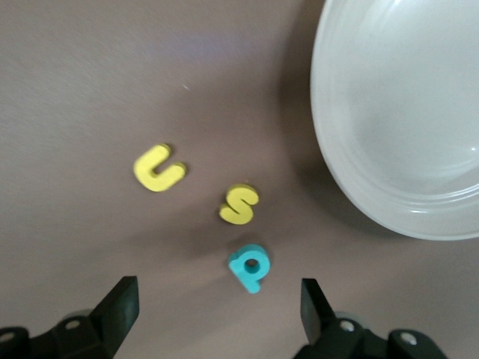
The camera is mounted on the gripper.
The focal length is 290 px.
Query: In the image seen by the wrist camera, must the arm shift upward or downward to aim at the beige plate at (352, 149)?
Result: up
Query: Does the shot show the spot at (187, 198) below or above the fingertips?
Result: above
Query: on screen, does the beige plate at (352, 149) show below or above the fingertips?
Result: above
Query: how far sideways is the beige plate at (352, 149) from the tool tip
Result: 7.7 centimetres to the right
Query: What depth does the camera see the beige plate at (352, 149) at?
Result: 17.3 centimetres
